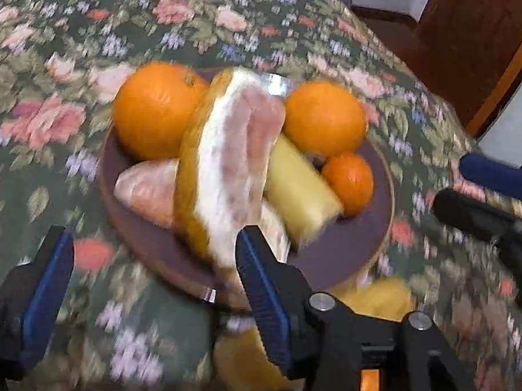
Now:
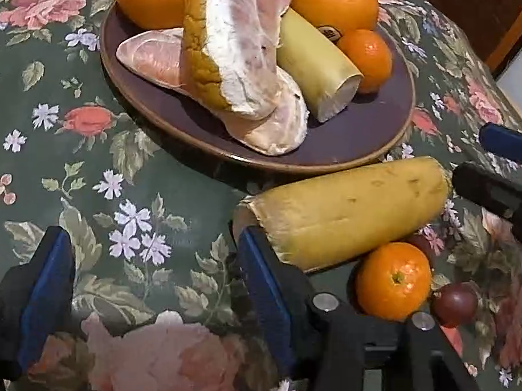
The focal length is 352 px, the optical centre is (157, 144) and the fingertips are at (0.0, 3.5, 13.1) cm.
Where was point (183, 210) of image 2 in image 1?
[173, 336]
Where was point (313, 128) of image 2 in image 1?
[293, 258]
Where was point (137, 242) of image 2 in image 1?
[135, 363]
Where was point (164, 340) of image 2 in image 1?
out of view
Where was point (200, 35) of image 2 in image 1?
[192, 194]
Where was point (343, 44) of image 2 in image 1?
[328, 171]
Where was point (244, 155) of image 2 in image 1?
[227, 296]
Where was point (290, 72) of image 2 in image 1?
[275, 205]
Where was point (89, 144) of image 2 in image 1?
[92, 279]
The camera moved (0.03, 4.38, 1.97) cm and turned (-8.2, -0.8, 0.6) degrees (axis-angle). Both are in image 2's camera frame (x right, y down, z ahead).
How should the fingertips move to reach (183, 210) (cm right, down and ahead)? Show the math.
Same point in image 1: (173, 336)
Lens distortion: too large to triangulate
Estimated depth ≈ 14.4 cm
Right of the camera = (x - centre x) × depth / focal length = (183 - 157) × 14.4 / 352 = 1.1 cm
Down from the camera = (y - centre y) × depth / focal length = (210 - 144) × 14.4 / 352 = 2.7 cm
Offset = (right, down, depth) - fingertips = (1.1, 2.7, 14.4) - (0.0, 3.5, 13.1) = (1.1, -0.8, 1.3) cm
If I closed now, would that point be between the fingertips? maybe
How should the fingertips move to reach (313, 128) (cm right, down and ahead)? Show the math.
Same point in image 1: (293, 258)
Lens distortion: too large to triangulate
Estimated depth ≈ 16.5 cm
Right of the camera ≈ 7.9 cm
Down from the camera ≈ -0.8 cm
Offset = (right, down, depth) - fingertips = (7.9, -0.8, 16.5) - (0.0, 3.5, 13.1) = (7.9, -4.3, 3.4) cm
If I closed now, would that point be between the fingertips? no
